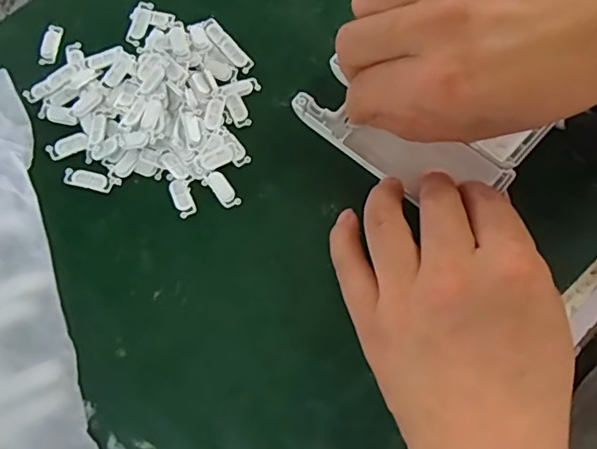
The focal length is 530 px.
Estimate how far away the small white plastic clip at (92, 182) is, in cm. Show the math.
Edge pixels: (64, 173), (120, 184)
True span ≈ 2.7 cm
Span in the image = √((120 − 64)² + (184 − 173)²) = 57 px
Depth = focal length × true span ÷ span in the image = 530 × 2.7 ÷ 57 = 25.1 cm
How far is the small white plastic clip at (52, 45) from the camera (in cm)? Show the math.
Edge pixels: (55, 25), (43, 65)
True span ≈ 2.2 cm
Span in the image = √((55 − 43)² + (65 − 25)²) = 42 px
Depth = focal length × true span ÷ span in the image = 530 × 2.2 ÷ 42 = 27.8 cm
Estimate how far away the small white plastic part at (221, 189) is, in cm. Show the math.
Edge pixels: (209, 173), (238, 205)
True span ≈ 2.0 cm
Span in the image = √((238 − 209)² + (205 − 173)²) = 43 px
Depth = focal length × true span ÷ span in the image = 530 × 2.0 ÷ 43 = 24.7 cm
